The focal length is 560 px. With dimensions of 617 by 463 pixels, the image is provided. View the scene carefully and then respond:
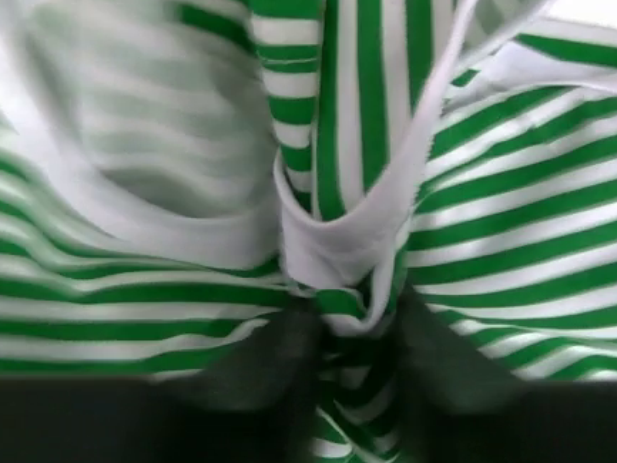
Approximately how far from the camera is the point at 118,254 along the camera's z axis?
147mm

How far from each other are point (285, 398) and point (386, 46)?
7.1 centimetres

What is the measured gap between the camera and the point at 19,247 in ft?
0.476

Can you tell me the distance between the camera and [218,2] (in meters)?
0.134

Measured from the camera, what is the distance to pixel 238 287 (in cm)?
14.5

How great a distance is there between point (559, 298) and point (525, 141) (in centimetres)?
3.9

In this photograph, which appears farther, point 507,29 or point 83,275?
point 83,275

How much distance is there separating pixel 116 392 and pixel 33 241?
12.4 cm

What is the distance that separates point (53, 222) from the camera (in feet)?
0.477

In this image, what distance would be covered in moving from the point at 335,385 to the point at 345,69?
68mm

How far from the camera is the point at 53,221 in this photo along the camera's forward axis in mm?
145

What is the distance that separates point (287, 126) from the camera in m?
0.118

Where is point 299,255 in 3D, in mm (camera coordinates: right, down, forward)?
(-2, 5, 118)

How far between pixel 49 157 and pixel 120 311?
0.137ft

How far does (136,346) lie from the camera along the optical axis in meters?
0.148

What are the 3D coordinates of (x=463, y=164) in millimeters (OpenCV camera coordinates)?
(37, -16, 130)

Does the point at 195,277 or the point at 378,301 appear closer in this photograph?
the point at 378,301

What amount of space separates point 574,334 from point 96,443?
5.00 inches

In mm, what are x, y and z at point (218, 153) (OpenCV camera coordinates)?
(-22, -20, 141)

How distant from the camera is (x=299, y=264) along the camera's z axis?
0.119 m
